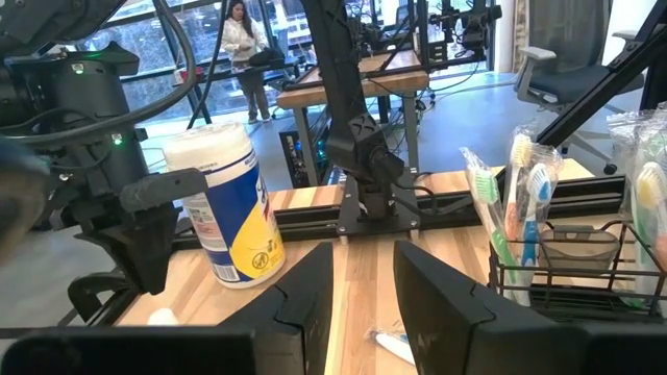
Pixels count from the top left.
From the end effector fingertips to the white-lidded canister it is 34 cm.
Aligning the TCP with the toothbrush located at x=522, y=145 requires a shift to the right.
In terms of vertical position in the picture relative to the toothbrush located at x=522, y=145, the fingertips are further down.
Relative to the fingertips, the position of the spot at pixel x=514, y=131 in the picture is higher.
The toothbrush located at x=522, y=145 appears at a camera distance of 29 cm.
